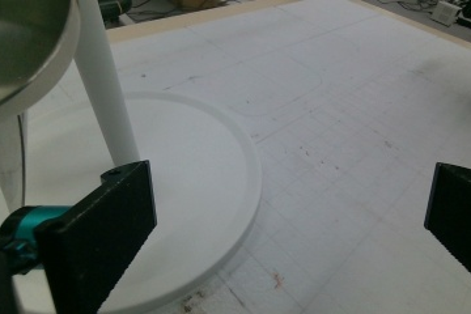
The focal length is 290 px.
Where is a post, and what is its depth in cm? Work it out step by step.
Position in the image: (105, 98)
Edge pixels: (83, 87), (117, 78)
Apparent size = sqrt((117 - 83)**2 + (87 - 78)**2) = 35 px
True size ~ 1.9 cm
Distance from the camera = focal length * true size / apparent size = 290 * 1.9 / 35 = 15.7 cm
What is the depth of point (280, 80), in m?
0.358
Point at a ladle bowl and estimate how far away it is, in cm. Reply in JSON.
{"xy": [17, 52], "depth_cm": 11.1}
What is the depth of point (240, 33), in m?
0.441
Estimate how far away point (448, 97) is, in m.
0.381
